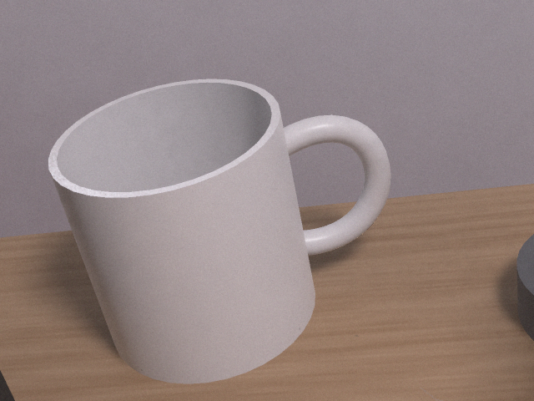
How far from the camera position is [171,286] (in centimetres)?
27.3

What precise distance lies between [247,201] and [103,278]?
5.9cm

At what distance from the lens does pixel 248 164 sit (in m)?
0.263

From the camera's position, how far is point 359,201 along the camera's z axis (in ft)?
1.038

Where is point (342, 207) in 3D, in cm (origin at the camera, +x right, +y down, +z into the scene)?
(3.4, 0.3, 37.4)

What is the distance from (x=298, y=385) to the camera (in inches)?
11.29

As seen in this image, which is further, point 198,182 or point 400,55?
point 400,55

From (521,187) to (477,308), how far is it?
3.21 inches

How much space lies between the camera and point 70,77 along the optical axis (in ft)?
2.246

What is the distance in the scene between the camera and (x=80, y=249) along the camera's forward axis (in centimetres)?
28.9

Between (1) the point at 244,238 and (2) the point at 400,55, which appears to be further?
(2) the point at 400,55

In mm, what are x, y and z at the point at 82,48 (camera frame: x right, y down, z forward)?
(-149, -122, 669)

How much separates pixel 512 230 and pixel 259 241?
0.119 metres

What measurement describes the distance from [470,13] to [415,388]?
1.365 feet

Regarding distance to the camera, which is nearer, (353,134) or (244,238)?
(244,238)

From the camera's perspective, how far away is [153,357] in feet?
0.968

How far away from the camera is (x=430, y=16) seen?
2.061 ft
